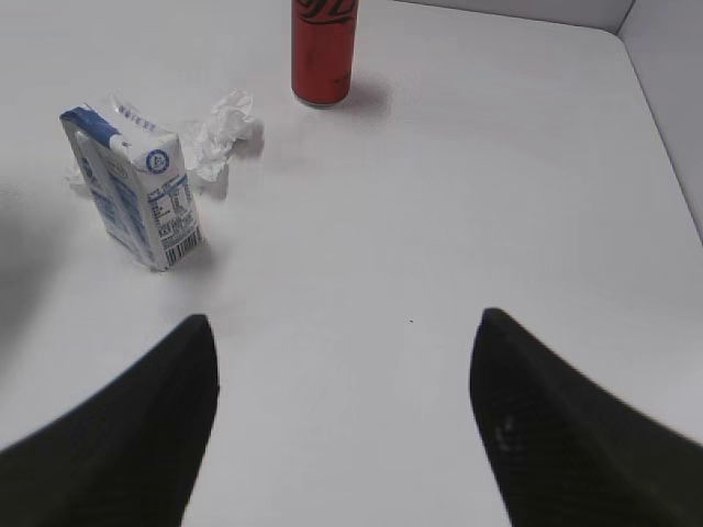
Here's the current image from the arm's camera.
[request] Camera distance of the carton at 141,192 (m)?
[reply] 0.309
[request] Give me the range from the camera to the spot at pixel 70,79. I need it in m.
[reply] 0.479
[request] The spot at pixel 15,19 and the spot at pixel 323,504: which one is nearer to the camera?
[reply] spot at pixel 323,504
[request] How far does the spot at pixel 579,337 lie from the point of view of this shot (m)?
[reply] 0.362
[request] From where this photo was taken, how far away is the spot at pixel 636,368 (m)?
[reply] 0.351
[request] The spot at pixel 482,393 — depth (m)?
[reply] 0.114
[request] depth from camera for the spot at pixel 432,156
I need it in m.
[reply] 0.457
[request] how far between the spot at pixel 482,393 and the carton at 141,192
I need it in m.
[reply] 0.252
